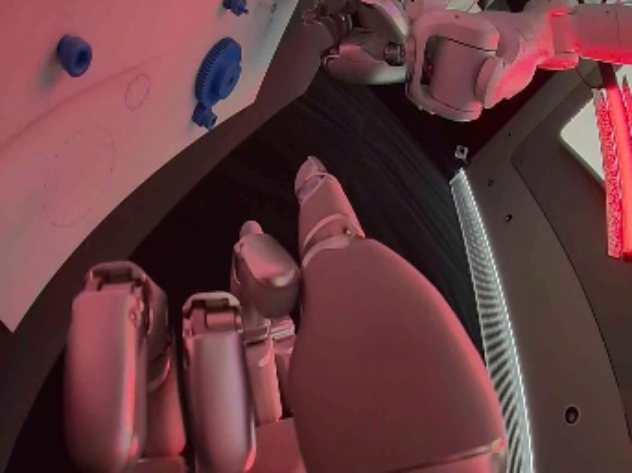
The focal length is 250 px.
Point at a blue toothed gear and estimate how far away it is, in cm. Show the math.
Pixel: (218, 76)
Edge pixels: (195, 120), (235, 41)
Size in the image = √((235 - 195)² + (120 - 41)²) = 89 px
Real size ≈ 7.6 cm
Distance = focal length · real size / size in the image = 250 · 7.6 / 89 = 21.3 cm
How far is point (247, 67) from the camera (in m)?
0.27
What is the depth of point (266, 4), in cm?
20.6
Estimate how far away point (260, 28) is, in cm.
23.3
